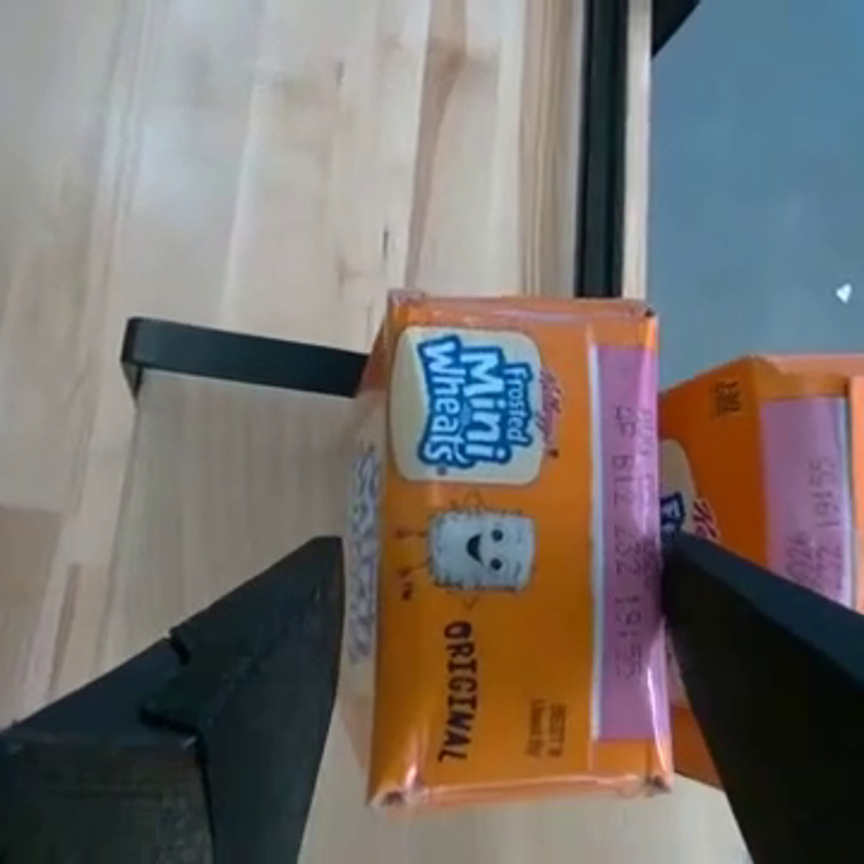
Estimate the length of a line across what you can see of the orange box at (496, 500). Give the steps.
True size ≈ 6.5 cm
Opposite edges: (490, 300), (507, 796)
Apparent size = sqrt((507 - 490)^2 + (796 - 300)^2) = 496 px
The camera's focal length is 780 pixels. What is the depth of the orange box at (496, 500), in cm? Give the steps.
Distance from the camera = focal length * true size / apparent size = 780 * 6.5 / 496 = 10.2 cm
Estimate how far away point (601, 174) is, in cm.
44.3
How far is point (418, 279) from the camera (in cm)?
40.5
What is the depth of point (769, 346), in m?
1.559
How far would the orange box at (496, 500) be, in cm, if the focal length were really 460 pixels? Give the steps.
Distance from the camera = focal length * true size / apparent size = 460 * 6.5 / 496 = 6.0 cm
